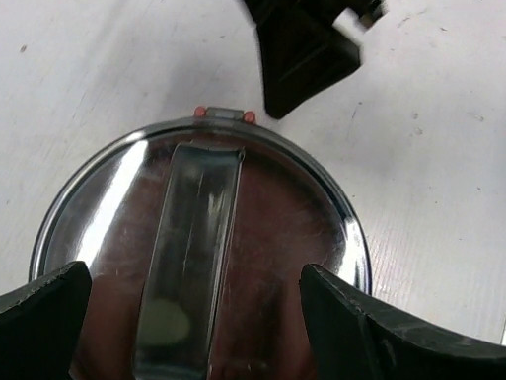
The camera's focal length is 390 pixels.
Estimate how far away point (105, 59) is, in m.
0.376
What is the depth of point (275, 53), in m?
0.236
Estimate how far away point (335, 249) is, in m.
0.164
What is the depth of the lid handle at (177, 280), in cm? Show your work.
Actual size ≈ 2.4 cm
Edge pixels: (148, 276), (220, 287)
Size in pixels = √((220 - 148)² + (287 - 276)²) = 73 px
Distance from the camera = focal length × actual size / size in pixels = 390 × 2.4 / 73 = 12.8 cm
